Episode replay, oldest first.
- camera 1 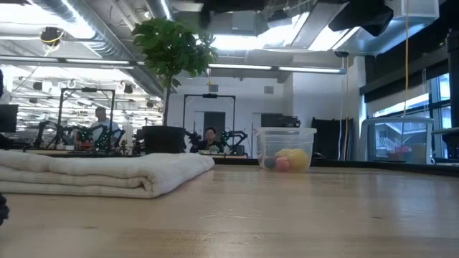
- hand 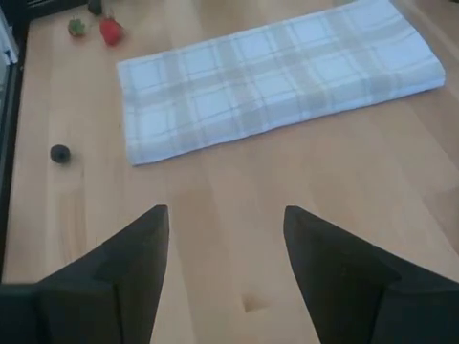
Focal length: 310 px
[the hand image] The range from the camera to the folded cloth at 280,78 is 37 centimeters.
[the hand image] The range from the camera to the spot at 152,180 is 34 centimeters.
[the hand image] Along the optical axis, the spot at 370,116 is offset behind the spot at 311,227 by 27 centimeters.
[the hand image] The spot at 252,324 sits 26 centimeters from the camera.
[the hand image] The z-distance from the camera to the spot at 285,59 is 39 centimeters.
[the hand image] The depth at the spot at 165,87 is 39 centimeters.
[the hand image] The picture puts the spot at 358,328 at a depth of 7 centimeters.
